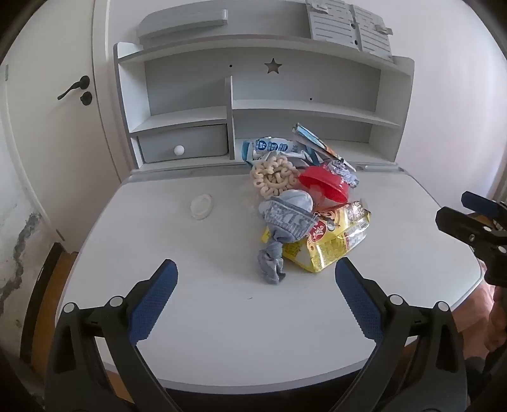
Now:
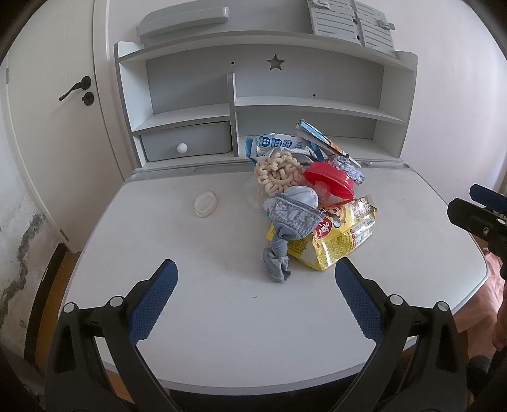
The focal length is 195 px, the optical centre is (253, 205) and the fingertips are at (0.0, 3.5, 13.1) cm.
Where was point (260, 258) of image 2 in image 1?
[255, 260]
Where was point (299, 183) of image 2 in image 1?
[294, 187]
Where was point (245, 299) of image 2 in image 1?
[241, 300]
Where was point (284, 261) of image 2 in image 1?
[279, 263]
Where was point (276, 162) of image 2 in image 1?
[272, 166]
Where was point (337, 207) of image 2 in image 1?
[331, 210]
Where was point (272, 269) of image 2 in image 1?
[267, 271]
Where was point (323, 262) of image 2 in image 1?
[317, 265]
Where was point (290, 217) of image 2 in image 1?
[285, 220]
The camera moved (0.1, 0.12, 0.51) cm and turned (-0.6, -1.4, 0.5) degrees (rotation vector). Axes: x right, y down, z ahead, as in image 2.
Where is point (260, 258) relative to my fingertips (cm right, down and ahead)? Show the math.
In image 1: (255, 260)
Lens distortion: small
With the camera's turn undone = (255, 260) rotated by (0.6, 1.4, -0.5) degrees = (260, 258)
Disparity in x = 260 - 260 = 0 px, too small to triangulate
Depth by eye ≈ 23.9 cm
Right of the camera ≈ 0.9 cm
Down from the camera ≈ 6.7 cm
Offset = (right, down, depth) - fingertips = (0.9, 6.7, 23.9) - (0.0, 3.5, 13.1) = (0.9, 3.2, 10.8) cm
Would the fingertips close on that exact spot? no
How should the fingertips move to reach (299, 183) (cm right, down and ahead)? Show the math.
In image 1: (294, 187)
Lens distortion: small
With the camera's turn undone = (294, 187) rotated by (0.6, 1.4, -0.5) degrees = (299, 184)
Disparity in y = 184 - 183 = 1 px, too small to triangulate
Depth by eye ≈ 27.8 cm
Right of the camera = (x - centre x) · depth / focal length = (299 - 253) · 27.8 / 195 = 6.6 cm
Down from the camera = (y - centre y) · depth / focal length = (183 - 205) · 27.8 / 195 = -3.1 cm
Offset = (right, down, depth) - fingertips = (6.6, -3.1, 27.8) - (0.0, 3.5, 13.1) = (6.6, -6.6, 14.7) cm
Would the fingertips close on that exact spot? no
